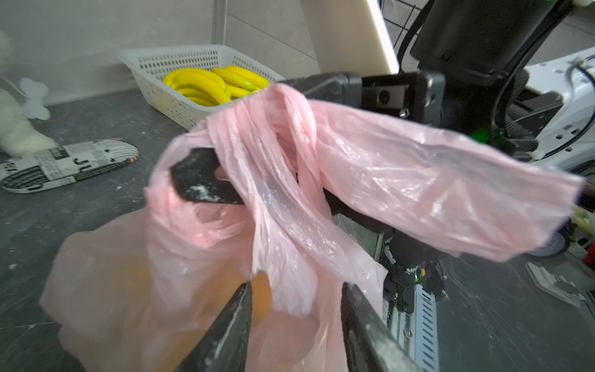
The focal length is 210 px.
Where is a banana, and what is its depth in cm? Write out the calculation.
Position in the image: (230, 76)
Opposite edges: (212, 70), (255, 86)
Apparent size = sqrt((255 - 212)^2 + (86 - 70)^2) = 46 px
True size ≈ 12.3 cm
Depth = focal length * true size / apparent size = 210 * 12.3 / 46 = 56.2 cm
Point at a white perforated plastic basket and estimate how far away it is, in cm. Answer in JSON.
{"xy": [149, 62], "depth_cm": 50.2}
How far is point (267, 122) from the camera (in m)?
0.080
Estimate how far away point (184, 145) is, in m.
0.077
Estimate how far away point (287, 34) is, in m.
0.646
